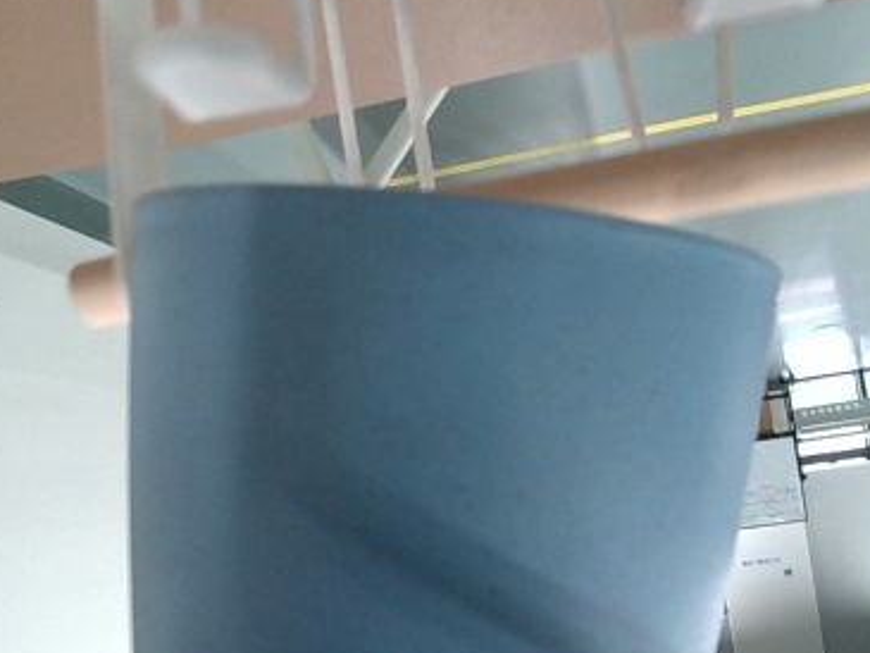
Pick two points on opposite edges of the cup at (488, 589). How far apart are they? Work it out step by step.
Actual size ≈ 6.3 cm
Edges: (134, 589), (721, 589)
Size in pixels = 721 - 134 = 587 px
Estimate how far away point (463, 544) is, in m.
0.085
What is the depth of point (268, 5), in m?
0.385
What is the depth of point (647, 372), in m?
0.086
